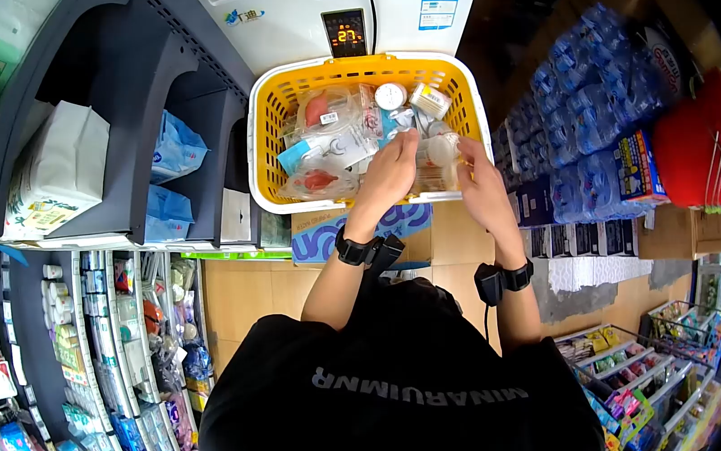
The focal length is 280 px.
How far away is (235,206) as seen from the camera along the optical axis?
54.3 cm

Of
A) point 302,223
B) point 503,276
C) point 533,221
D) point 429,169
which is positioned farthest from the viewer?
point 533,221

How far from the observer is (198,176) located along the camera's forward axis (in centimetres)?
40.3

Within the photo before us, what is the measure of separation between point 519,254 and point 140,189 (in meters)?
0.483

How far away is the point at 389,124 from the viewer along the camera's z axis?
547 millimetres

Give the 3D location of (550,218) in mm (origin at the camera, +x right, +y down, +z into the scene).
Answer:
(778, -30, 950)

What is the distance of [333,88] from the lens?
53.1 cm

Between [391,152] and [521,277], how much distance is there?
0.261m

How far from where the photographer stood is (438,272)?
1613 millimetres

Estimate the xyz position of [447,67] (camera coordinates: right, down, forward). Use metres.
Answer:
(0.182, -0.318, 0.480)

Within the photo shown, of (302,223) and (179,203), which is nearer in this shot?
(179,203)

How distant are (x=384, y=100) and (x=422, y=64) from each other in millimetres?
112

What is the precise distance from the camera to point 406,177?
1.193ft

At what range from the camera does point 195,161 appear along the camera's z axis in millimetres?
389

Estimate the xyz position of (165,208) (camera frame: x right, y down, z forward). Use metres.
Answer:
(-0.289, -0.027, 0.341)

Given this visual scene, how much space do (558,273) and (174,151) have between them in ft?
7.269

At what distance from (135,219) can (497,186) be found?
0.450m

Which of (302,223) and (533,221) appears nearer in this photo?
(302,223)

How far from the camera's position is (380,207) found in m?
0.366

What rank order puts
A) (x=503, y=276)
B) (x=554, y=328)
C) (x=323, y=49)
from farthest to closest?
(x=554, y=328), (x=323, y=49), (x=503, y=276)

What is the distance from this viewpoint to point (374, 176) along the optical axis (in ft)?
1.228

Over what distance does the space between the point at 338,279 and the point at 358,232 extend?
7.7 cm
